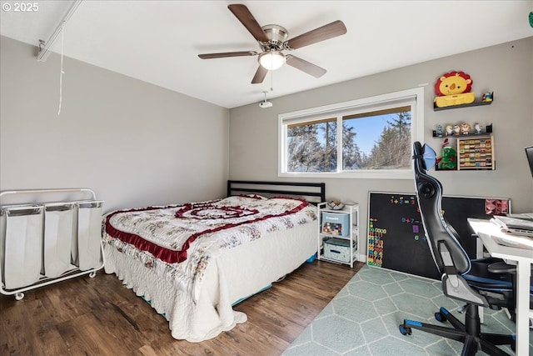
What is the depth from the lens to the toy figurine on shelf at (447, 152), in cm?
253.3
